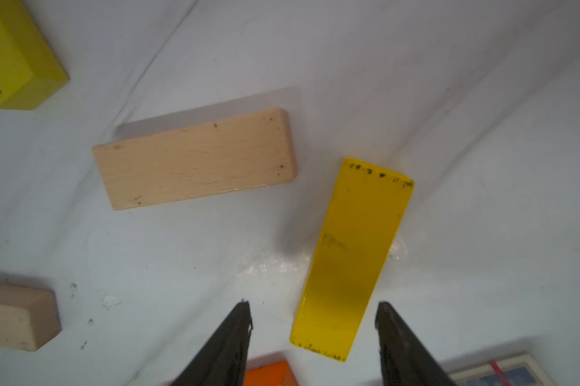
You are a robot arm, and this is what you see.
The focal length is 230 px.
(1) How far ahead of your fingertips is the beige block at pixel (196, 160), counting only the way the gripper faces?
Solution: That'd be 33 mm.
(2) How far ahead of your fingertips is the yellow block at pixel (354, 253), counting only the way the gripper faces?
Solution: That'd be 15 mm.
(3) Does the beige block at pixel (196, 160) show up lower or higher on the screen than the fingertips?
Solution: The beige block at pixel (196, 160) is higher in the shot.
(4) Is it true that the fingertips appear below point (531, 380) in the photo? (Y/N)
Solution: N.
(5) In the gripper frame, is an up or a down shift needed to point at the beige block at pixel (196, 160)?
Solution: Move up.
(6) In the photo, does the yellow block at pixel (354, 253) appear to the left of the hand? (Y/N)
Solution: N
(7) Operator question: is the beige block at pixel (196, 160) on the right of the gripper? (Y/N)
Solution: N
